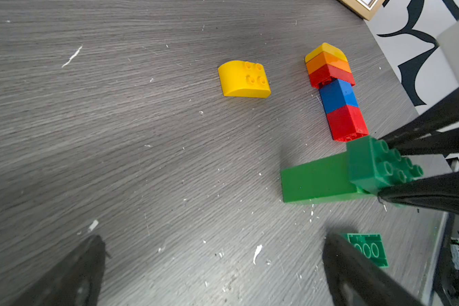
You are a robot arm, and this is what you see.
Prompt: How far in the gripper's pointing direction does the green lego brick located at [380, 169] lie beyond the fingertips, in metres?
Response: 0.065

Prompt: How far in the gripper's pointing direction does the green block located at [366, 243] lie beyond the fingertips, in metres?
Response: 0.100

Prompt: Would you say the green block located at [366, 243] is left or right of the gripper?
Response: right

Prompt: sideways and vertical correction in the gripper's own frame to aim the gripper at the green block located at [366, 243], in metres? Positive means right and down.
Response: [0.168, 0.134]

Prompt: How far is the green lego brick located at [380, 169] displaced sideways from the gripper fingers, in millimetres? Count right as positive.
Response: 118

